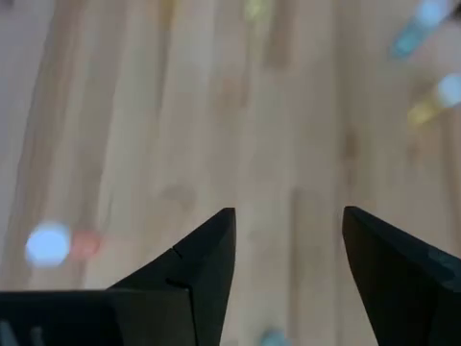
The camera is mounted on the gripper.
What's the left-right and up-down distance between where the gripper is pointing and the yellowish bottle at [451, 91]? Move the gripper 0.153 m to the right and 0.025 m up.
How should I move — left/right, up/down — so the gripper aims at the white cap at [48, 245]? Translate 0.161 m to the left and 0.067 m down.
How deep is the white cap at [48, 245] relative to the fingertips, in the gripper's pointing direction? About 0.085 m, forward only.
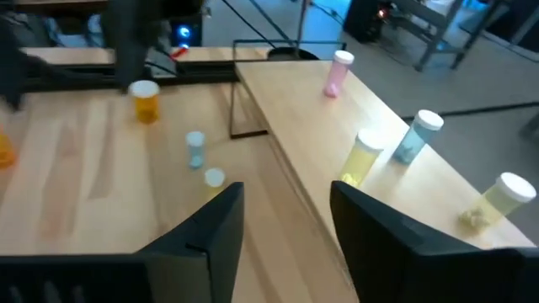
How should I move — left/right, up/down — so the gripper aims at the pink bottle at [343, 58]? Translate 0.088 m to the right and 0.043 m up.
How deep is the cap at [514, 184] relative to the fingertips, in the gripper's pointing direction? About 0.105 m, forward only.
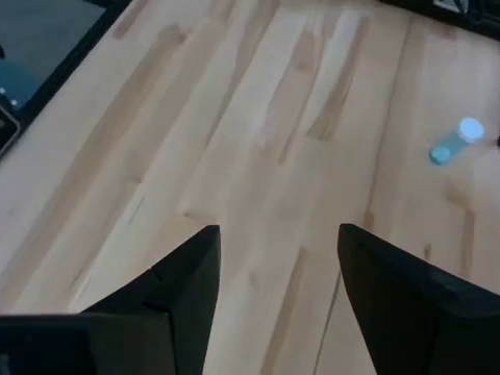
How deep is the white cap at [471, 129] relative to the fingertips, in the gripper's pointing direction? About 0.251 m, forward only.
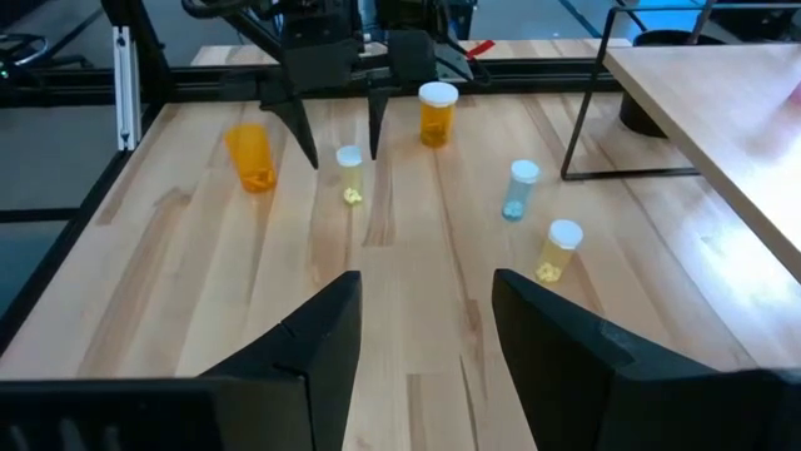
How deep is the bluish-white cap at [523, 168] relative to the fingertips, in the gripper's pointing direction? About 0.285 m, forward only.
